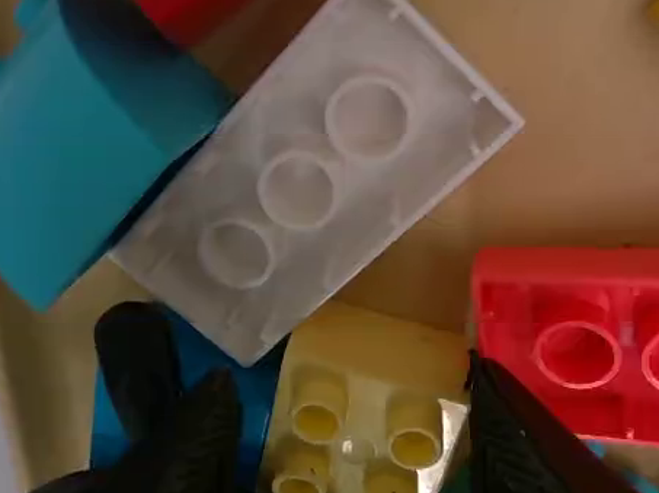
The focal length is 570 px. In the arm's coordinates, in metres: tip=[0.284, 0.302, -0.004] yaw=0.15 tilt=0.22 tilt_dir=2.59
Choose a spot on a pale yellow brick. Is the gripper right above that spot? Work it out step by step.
Pale yellow brick: pixel (368, 365)
Spot straight below the gripper: (354, 394)
Offset right in the image: about 0.002 m
Offset up in the image: about 0.005 m
Image right, in the arm's axes = (cos(yaw), sin(yaw)) = (cos(0.15), sin(0.15)) = (0.989, 0.149)
Image up, in the arm's axes = (-sin(yaw), cos(yaw)) = (-0.149, 0.989)
Move = offset right * image right + offset up * image up = 0.002 * (0.989, 0.149) + 0.005 * (-0.149, 0.989) = (0.001, 0.005) m
Target = tip + move = (0.284, 0.302) + (0.001, 0.005) = (0.285, 0.307) m
Length of the move = sqrt(0.001^2 + 0.005^2) = 0.005 m
Lined up (within 0.02 m)? 0.005 < 0.02, so yes
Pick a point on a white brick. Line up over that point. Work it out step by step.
White brick: pixel (317, 162)
Spot straight below the gripper: (354, 394)
Offset right in the image: about -0.006 m
Offset up in the image: about 0.039 m
Image right, in the arm's axes = (cos(yaw), sin(yaw)) = (cos(0.15), sin(0.15)) = (0.989, 0.149)
Image up, in the arm's axes = (-sin(yaw), cos(yaw)) = (-0.149, 0.989)
Move = offset right * image right + offset up * image up = -0.006 * (0.989, 0.149) + 0.039 * (-0.149, 0.989) = (-0.012, 0.038) m
Target = tip + move = (0.284, 0.302) + (-0.012, 0.038) = (0.272, 0.340) m
Length of the move = sqrt((-0.012)^2 + 0.038^2) = 0.040 m
Already lined up (within 0.02 m)? 0.040 >= 0.02, so no
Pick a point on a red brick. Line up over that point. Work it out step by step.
Red brick: pixel (645, 343)
Spot straight below the gripper: (354, 394)
Offset right in the image: about 0.045 m
Offset up in the image: about 0.011 m
Image right, in the arm's axes = (cos(yaw), sin(yaw)) = (cos(0.15), sin(0.15)) = (0.989, 0.149)
Image up, in the arm's axes = (-sin(yaw), cos(yaw)) = (-0.149, 0.989)
Move = offset right * image right + offset up * image up = 0.045 * (0.989, 0.149) + 0.011 * (-0.149, 0.989) = (0.043, 0.018) m
Target = tip + move = (0.284, 0.302) + (0.043, 0.018) = (0.327, 0.320) m
Length of the move = sqrt(0.043^2 + 0.018^2) = 0.047 m
Already lined up (within 0.02 m)? 0.047 >= 0.02, so no
